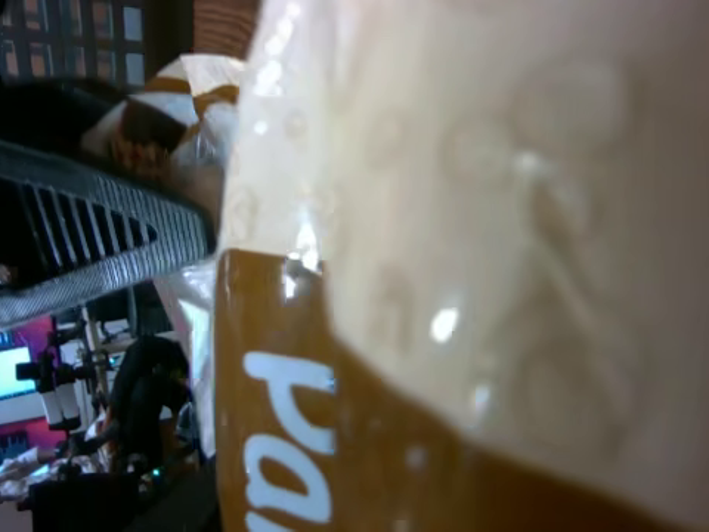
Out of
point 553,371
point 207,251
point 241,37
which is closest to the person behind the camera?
point 553,371

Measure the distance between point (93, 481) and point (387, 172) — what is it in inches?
17.21

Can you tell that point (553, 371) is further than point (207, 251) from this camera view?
No

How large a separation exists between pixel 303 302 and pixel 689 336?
0.053 meters

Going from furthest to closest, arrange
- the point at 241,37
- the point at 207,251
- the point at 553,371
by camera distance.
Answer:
1. the point at 241,37
2. the point at 207,251
3. the point at 553,371

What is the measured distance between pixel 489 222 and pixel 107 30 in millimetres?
459

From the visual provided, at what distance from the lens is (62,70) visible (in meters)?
0.416

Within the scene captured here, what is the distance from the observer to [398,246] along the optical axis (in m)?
0.070

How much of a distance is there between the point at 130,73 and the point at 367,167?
0.437m

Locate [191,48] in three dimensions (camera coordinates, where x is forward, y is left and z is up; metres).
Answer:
(0.450, 0.151, 0.203)

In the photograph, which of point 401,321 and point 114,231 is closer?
point 401,321

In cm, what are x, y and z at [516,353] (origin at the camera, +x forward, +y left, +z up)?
(6.2, -2.1, -1.1)

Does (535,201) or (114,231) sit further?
(114,231)

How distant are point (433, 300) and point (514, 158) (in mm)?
22

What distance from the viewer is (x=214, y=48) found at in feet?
1.274

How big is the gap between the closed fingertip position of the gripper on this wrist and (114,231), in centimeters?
9.4

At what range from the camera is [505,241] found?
6.3 centimetres

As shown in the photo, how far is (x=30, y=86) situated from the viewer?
16.7 centimetres

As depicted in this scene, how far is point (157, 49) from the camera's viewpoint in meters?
0.434

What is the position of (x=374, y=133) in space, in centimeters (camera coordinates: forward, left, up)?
(7.5, -0.3, 2.1)

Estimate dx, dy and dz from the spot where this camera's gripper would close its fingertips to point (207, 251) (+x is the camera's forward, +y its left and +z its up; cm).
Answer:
(4.1, 4.5, 3.8)

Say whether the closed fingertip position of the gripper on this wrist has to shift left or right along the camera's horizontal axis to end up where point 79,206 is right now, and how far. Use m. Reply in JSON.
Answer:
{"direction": "left", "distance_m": 0.081}

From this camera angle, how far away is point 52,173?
0.128 m

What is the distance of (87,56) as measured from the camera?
0.417 m

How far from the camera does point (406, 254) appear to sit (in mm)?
69

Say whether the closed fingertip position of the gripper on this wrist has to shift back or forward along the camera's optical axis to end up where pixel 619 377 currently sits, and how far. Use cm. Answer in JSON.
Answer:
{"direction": "back", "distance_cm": 3.7}
